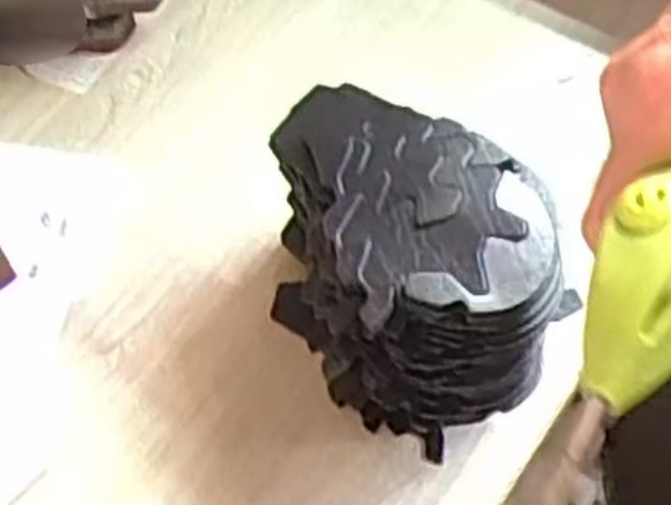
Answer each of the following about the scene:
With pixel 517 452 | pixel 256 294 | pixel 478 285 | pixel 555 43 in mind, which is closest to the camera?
pixel 478 285

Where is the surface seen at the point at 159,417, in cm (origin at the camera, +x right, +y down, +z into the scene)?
(-9.8, 9.2, 58.5)

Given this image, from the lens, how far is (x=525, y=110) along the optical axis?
0.702m

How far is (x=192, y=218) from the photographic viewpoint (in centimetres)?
66.6

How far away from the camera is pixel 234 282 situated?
63.3cm

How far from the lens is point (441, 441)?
55.5 centimetres

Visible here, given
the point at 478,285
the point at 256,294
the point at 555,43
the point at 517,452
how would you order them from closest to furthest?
1. the point at 478,285
2. the point at 517,452
3. the point at 256,294
4. the point at 555,43

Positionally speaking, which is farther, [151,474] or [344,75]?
[344,75]

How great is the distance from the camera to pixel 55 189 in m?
0.676

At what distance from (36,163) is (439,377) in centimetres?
31.7

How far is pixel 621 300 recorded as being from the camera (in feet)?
0.857

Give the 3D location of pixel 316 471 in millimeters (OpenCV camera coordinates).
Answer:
(-10, 117, 561)

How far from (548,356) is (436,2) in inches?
12.02

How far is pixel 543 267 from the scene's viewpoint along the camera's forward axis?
1.591 ft

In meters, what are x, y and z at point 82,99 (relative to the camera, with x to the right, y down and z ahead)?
(-0.174, -0.106, 0.727)

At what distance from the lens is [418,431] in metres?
0.560

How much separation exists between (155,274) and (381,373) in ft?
0.600

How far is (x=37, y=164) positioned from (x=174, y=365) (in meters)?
0.180

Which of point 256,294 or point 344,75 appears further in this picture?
point 344,75

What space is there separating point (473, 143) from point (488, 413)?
0.150 metres

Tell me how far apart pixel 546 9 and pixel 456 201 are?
0.287m

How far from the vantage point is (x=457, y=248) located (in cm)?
48.3

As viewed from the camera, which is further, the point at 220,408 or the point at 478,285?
the point at 220,408
